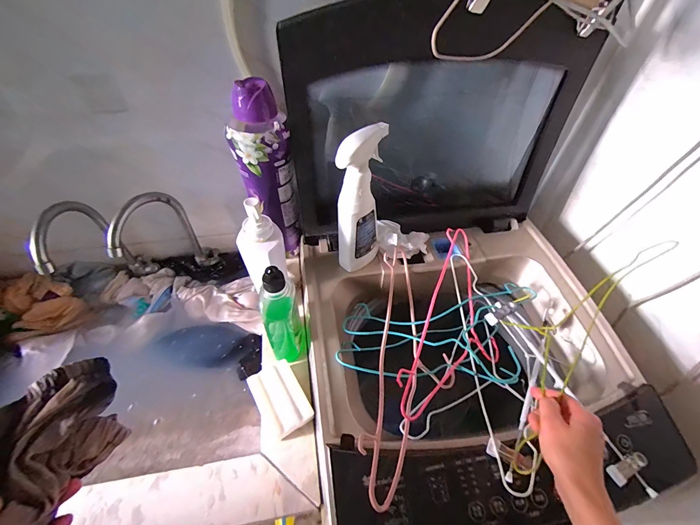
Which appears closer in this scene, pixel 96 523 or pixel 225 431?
pixel 96 523

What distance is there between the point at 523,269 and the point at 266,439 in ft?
1.896

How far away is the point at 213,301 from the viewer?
0.713 metres

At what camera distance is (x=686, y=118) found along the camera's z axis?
531 mm

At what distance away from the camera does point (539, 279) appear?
640 millimetres

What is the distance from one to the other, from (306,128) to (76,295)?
0.641 meters

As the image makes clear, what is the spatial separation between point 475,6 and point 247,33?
0.334 m

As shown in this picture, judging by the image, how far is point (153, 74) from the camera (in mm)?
617

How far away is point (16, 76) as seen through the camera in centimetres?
42.9

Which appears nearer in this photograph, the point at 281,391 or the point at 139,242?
the point at 281,391

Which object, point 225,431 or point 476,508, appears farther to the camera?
point 225,431

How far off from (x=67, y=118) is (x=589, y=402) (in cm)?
108.7

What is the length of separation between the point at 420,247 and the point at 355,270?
146mm

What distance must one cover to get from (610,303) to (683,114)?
1.179 ft

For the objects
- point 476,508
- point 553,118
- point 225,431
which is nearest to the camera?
point 476,508

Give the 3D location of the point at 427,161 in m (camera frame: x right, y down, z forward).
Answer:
(0.177, -0.229, 0.713)

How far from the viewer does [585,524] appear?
29.6cm

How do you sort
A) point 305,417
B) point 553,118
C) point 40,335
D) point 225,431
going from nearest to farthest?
point 305,417, point 225,431, point 553,118, point 40,335

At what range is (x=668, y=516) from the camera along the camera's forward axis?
622 mm

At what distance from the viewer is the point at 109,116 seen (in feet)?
2.051

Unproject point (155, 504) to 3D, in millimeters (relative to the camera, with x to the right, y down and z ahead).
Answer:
(-262, 326, 422)

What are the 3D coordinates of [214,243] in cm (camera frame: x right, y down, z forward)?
(-34.2, -4.8, 79.3)

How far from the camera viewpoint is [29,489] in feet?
0.800
